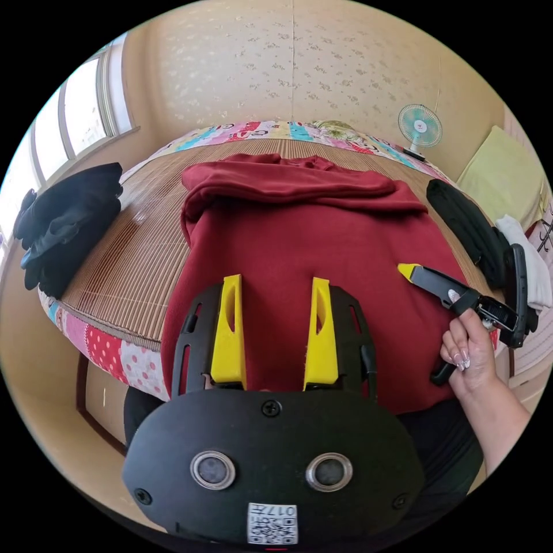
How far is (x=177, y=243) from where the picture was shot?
19.8 centimetres

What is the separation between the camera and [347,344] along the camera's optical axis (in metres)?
0.075

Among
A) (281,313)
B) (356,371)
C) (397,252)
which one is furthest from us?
(397,252)

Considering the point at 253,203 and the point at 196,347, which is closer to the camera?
the point at 196,347

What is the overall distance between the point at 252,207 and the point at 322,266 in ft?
0.428

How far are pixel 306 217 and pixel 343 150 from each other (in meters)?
0.605

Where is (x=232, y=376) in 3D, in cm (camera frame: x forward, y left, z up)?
(6.2, 2.0, -4.0)

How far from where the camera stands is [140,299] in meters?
0.149

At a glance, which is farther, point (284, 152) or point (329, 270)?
point (284, 152)

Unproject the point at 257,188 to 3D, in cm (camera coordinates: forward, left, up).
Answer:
(21.0, 3.0, 13.6)

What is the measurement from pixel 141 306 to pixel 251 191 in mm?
201

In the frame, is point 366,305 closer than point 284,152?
Yes

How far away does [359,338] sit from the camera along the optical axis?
78 millimetres

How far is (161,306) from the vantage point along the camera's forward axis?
147 mm

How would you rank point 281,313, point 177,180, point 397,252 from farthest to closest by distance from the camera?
point 177,180 → point 397,252 → point 281,313

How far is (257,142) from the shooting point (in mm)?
503

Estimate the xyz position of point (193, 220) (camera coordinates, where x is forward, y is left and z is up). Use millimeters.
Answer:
(200, 120, 87)

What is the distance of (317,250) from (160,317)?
0.190 metres

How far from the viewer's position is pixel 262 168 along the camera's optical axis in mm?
241

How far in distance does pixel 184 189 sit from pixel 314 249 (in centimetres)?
32.6

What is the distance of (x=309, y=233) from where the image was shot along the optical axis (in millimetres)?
194

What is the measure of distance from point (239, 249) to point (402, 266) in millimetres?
203

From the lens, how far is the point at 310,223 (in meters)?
0.201
